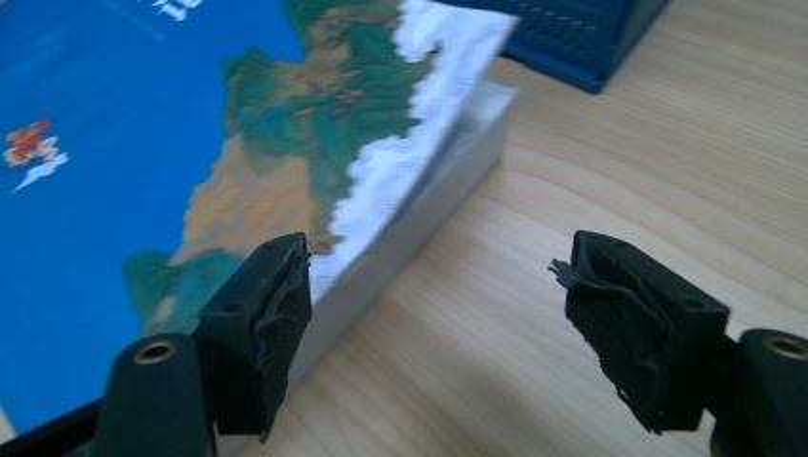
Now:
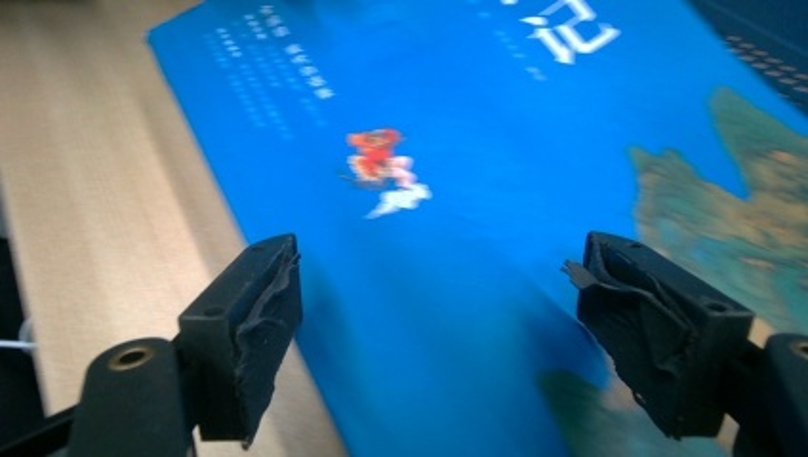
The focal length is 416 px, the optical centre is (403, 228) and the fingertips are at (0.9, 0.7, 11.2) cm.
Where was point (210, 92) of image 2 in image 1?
out of view
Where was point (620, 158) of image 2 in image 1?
[214, 73]
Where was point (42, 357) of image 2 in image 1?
out of view
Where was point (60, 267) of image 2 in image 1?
out of view
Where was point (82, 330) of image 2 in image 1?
out of view
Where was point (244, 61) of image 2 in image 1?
out of view
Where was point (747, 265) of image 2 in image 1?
[298, 117]
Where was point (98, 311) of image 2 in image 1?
out of view
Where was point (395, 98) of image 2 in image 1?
[50, 93]
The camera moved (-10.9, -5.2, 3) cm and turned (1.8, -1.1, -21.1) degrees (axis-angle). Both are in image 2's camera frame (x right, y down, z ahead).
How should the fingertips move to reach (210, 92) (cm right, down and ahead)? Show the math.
In image 1: out of view, so can't triangulate
Estimated depth ≈ 14.0 cm
Right of the camera = (x − centre x) × depth ÷ focal length = (210 − 403) × 14.0 ÷ 416 = -6.5 cm
Down from the camera = (y − centre y) × depth ÷ focal length = (92 − 228) × 14.0 ÷ 416 = -4.6 cm
Offset = (right, down, depth) − fingertips = (-6.5, -4.6, 14.0) − (0.9, 0.7, 11.2) = (-7.4, -5.3, 2.8) cm
Between the fingers? no
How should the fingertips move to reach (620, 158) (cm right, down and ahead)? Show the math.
In image 1: (214, 73)
Lens distortion: small
With the camera's turn undone = (214, 73) rotated by (-1.8, 1.1, 21.1) degrees = (290, 34)
Disparity in x = 290 − 620 = -330 px
Pixels from centre = 290 − 403 = -113 px
Depth = (focal length × move right − pixels from centre × move ahead) ÷ disparity = (416 × (-10.9) − (-113) × 3) ÷ (-330) = (-4534.4 − (-339)) ÷ (-330) = -4195.4 ÷ (-330) = 12.7 cm
Right of the camera = (x − centre x) × depth ÷ focal length = (620 − 403) × 12.7 ÷ 416 = 6.6 cm
Down from the camera = (y − centre y) × depth ÷ focal length = (158 − 228) × 12.7 ÷ 416 = -2.1 cm
Offset = (right, down, depth) − fingertips = (6.6, -2.1, 12.7) − (0.9, 0.7, 11.2) = (5.7, -2.8, 1.5) cm
Between the fingers? no
